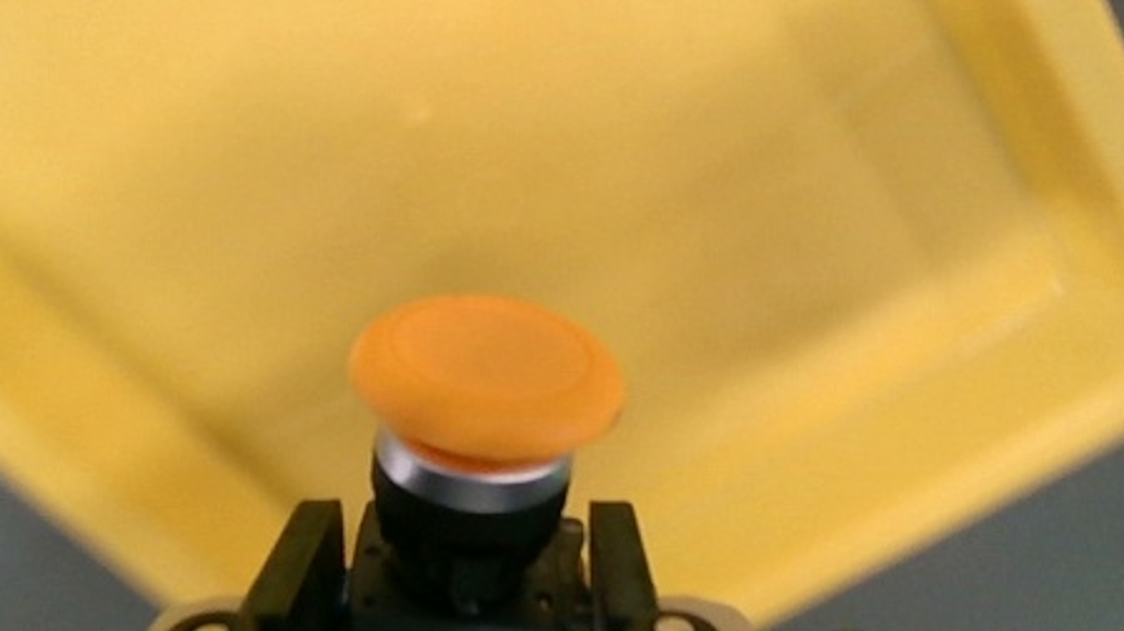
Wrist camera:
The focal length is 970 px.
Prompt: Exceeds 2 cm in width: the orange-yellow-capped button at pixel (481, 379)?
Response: yep

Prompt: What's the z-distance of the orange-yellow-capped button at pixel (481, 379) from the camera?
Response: 13.4 cm

